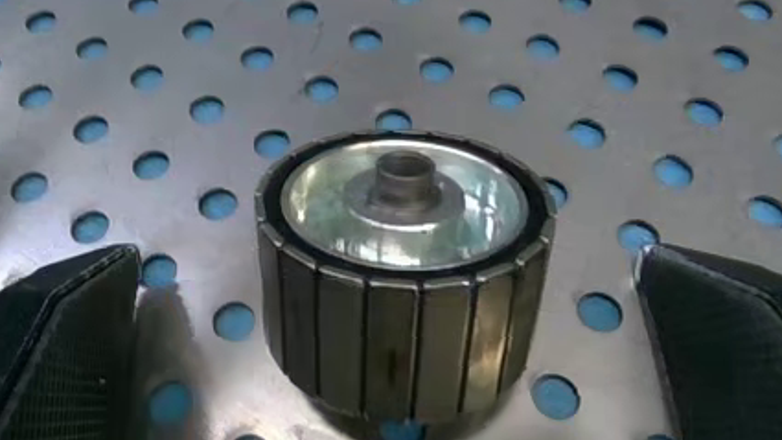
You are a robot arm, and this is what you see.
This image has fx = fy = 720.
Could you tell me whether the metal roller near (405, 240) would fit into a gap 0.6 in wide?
No

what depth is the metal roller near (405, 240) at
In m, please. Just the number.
0.087

